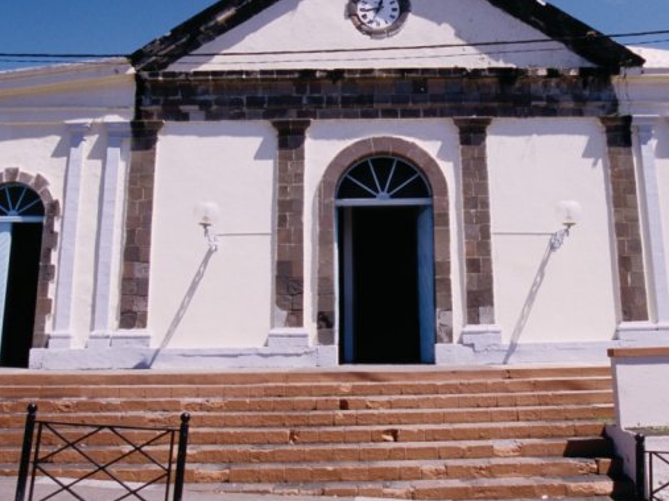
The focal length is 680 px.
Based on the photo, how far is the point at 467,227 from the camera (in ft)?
36.5

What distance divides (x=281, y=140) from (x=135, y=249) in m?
2.99

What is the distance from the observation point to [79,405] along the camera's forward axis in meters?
8.87

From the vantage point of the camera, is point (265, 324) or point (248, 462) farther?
point (265, 324)

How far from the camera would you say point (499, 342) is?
1076cm

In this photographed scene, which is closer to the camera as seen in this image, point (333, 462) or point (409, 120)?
point (333, 462)

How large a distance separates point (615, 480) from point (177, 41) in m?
9.63

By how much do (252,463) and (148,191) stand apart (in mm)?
5657

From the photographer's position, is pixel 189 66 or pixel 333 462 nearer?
pixel 333 462

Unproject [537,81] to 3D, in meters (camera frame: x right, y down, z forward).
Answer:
(3.53, -2.95, 11.41)

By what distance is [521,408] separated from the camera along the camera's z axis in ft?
26.9

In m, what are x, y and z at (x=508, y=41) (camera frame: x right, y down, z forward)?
(3.07, -3.69, 11.58)

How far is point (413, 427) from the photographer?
26.0 ft

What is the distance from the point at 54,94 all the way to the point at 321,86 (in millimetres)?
4573

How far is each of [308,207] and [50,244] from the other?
13.9 ft

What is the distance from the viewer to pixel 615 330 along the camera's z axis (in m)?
10.7

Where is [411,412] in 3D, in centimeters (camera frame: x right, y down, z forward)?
(92, 191, 819)

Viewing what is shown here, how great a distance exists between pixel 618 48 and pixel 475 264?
180 inches

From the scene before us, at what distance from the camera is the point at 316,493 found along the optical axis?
7.06 metres

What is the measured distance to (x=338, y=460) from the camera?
25.1ft

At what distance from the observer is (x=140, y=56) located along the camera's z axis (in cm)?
1190
